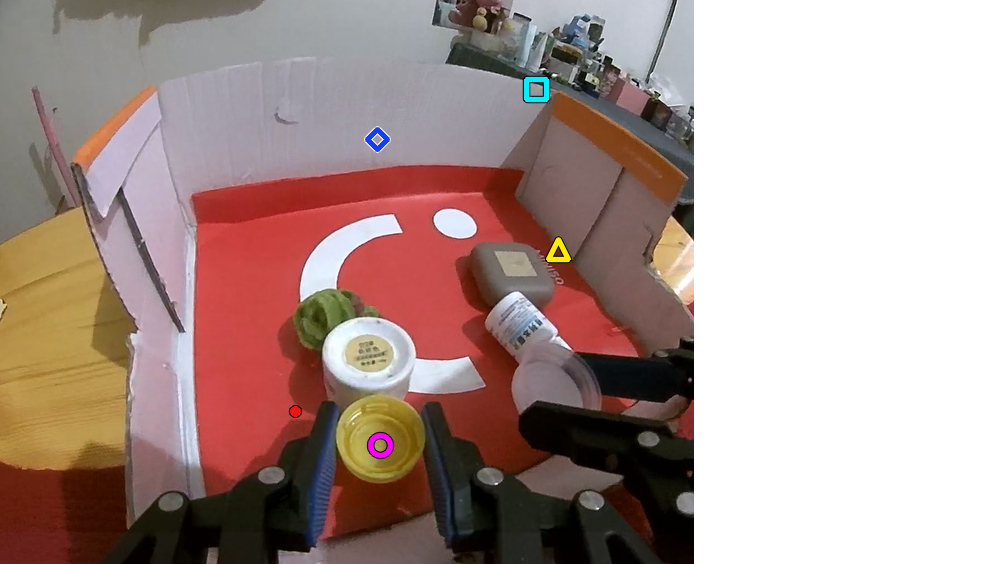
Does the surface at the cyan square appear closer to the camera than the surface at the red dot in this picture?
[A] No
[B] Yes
A
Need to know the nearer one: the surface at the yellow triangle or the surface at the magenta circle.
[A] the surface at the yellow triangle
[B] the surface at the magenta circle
B
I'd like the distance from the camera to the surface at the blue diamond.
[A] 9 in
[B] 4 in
A
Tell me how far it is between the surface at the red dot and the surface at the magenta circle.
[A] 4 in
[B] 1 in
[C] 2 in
C
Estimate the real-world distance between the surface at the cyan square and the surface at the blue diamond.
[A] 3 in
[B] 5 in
B
